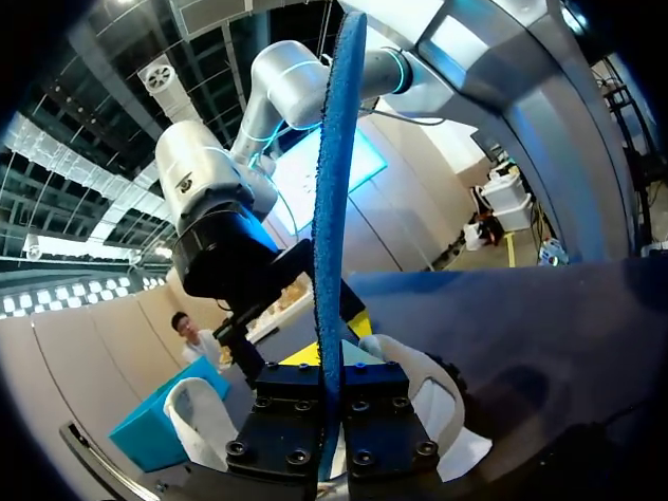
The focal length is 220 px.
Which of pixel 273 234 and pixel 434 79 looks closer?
pixel 434 79

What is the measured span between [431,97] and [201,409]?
0.609m

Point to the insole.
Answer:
(333, 207)

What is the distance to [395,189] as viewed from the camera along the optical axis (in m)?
2.279

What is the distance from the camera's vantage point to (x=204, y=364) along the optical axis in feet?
1.816

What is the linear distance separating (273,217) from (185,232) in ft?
7.337

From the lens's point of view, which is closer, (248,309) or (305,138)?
(248,309)

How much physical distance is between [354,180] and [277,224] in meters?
0.937

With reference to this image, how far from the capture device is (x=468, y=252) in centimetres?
208.8

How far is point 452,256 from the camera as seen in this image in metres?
2.282

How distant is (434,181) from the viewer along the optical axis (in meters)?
2.432

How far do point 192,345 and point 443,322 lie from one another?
1.978m

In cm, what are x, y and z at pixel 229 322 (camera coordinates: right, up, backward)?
(-9.8, -6.8, -18.6)

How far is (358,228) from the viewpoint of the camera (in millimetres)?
2194

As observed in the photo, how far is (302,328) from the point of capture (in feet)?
2.445

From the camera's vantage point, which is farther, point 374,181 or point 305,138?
point 374,181

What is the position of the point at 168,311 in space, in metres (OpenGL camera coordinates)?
(-2.081, -0.751, -2.172)

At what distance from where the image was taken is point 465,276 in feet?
1.089
